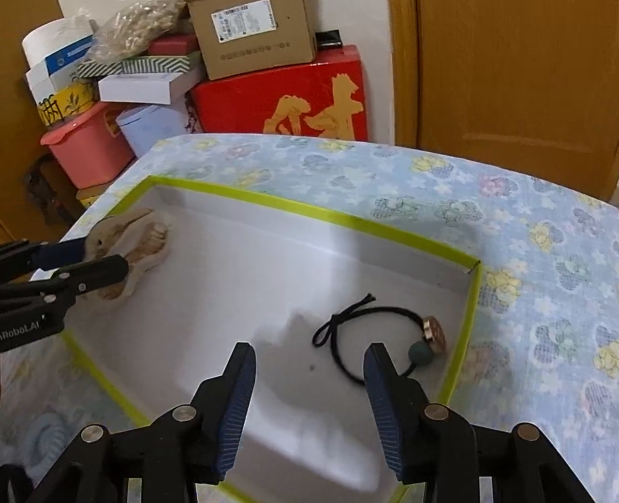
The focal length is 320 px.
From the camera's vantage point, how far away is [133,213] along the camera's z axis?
0.716 feet

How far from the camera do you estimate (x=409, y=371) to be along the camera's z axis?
0.468ft

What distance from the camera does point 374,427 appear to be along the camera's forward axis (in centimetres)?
13.1

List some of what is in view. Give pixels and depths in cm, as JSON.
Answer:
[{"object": "round gold charm", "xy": [435, 336], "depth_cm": 14.5}]

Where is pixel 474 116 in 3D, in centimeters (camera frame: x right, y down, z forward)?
(45.9, -38.3, 74.9)

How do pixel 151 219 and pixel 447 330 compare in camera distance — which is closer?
pixel 447 330

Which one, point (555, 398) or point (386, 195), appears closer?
point (555, 398)

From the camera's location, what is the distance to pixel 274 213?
21.3 cm

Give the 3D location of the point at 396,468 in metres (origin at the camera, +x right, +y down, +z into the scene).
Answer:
(0.022, 0.054, 0.065)

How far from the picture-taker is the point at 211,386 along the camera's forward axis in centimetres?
8.4

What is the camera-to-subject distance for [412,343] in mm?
156

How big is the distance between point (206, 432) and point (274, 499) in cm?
8.5

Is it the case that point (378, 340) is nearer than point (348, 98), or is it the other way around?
point (378, 340)

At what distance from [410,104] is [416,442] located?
0.885m

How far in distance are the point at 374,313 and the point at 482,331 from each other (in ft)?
0.209

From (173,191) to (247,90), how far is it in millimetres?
495

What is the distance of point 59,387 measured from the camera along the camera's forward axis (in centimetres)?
16.6

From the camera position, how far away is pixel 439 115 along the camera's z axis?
77.0 centimetres
